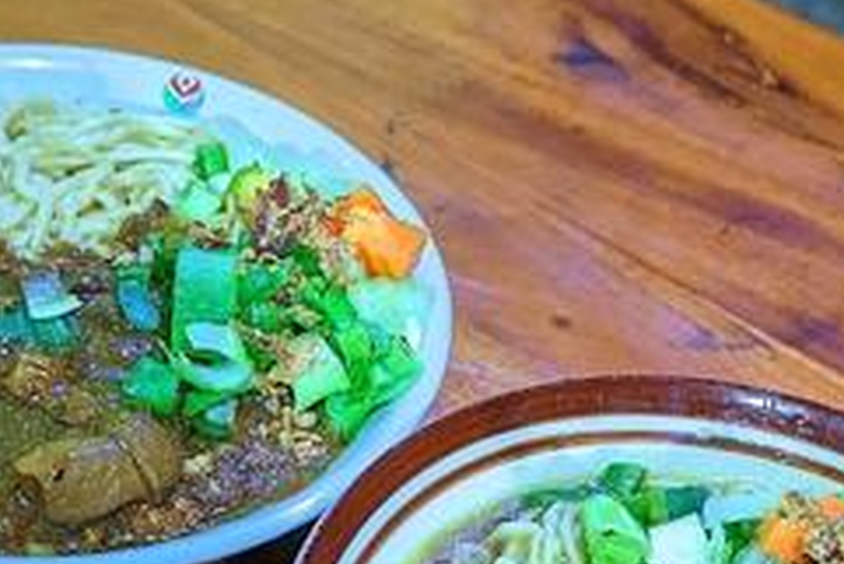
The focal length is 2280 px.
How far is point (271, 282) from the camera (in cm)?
67.5
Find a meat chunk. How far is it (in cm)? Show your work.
Position in the image: (103, 471)
Endpoints: (40, 488), (180, 450)
Span in the image = √((180 - 40)² + (488 - 450)²) = 145 px
Real span ≈ 3.9 cm
Distance from the camera = focal length · real span / span in the image = 2280 · 3.9 / 145 = 61.3 cm
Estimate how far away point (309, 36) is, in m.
0.890
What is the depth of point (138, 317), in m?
0.668
